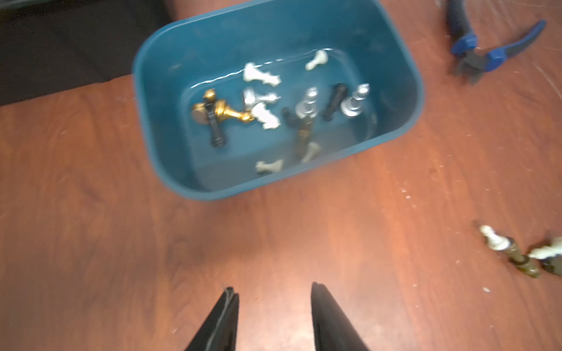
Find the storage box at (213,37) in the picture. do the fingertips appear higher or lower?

lower

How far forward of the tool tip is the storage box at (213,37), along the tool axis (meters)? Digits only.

0.180

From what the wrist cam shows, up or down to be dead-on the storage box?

up

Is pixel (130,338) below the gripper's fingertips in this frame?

yes

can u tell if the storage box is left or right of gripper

left

